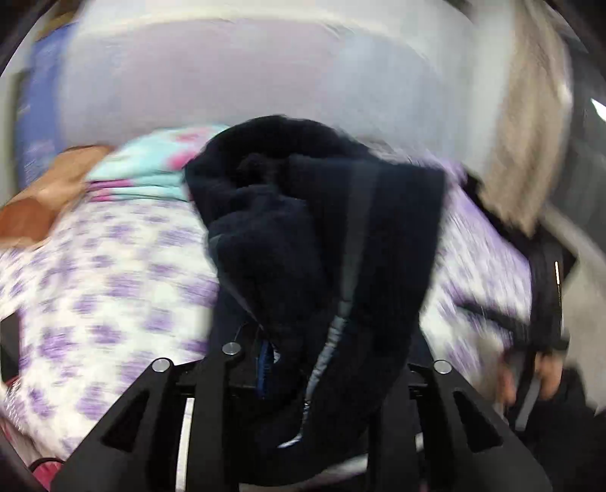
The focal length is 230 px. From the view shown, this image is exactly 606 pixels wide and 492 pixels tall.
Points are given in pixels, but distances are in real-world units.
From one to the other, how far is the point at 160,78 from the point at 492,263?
50.27 inches

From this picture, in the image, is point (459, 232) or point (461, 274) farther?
point (459, 232)

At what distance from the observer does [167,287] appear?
0.285 metres

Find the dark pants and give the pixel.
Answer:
(314, 242)

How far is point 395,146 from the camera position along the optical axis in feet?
2.894

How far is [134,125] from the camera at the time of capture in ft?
2.201

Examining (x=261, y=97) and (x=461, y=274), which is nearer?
(x=461, y=274)

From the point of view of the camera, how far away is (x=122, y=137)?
0.683 m

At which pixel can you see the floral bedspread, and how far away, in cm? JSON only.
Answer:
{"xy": [106, 273], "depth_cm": 27.7}

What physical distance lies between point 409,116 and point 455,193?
0.382 meters

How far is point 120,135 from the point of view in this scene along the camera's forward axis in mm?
671

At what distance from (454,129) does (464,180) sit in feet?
0.914

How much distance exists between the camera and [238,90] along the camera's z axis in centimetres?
70.2

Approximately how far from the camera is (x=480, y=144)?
0.824 metres

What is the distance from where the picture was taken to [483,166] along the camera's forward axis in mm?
844

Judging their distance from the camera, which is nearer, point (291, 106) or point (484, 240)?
point (484, 240)

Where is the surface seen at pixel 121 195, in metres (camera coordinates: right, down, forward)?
(-0.474, -0.139, 0.466)

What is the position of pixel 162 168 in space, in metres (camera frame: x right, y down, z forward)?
(-0.344, -0.197, 0.481)

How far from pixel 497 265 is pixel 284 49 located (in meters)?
1.007
